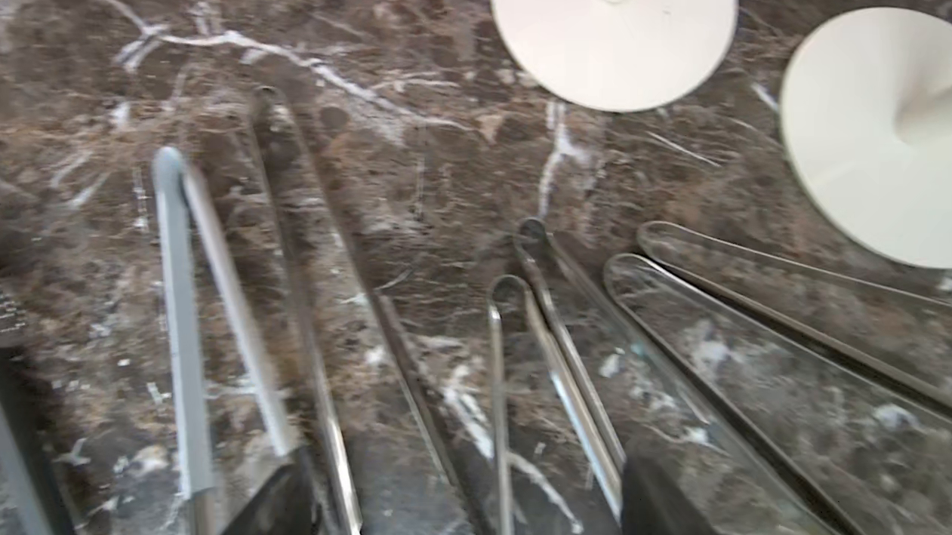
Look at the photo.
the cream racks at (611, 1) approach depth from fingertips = 24.3 cm.
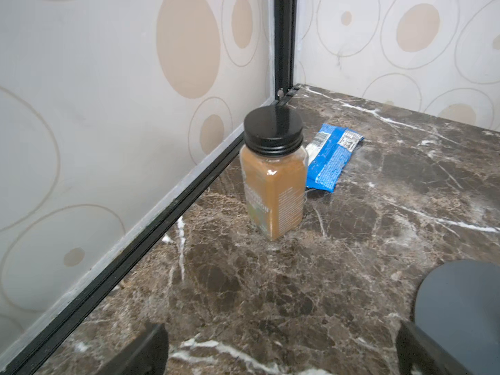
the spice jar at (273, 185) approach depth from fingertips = 9.6 cm.
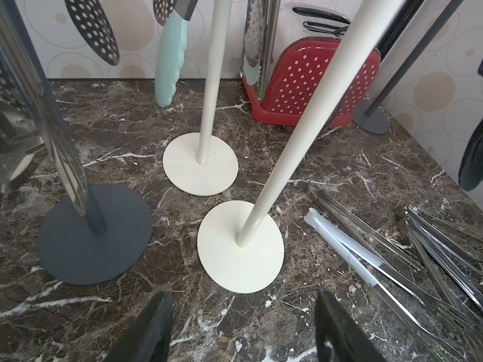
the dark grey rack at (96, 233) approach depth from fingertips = 19.0 cm.
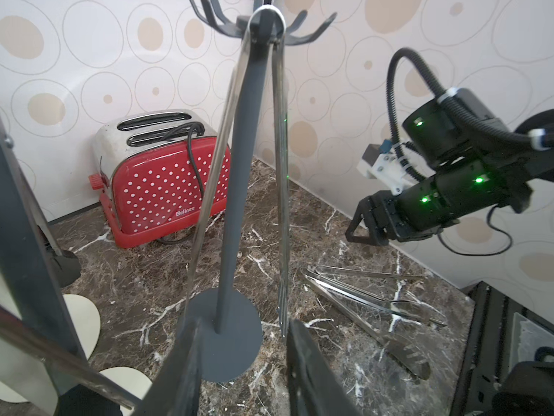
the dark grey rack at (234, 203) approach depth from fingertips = 14.6 cm.
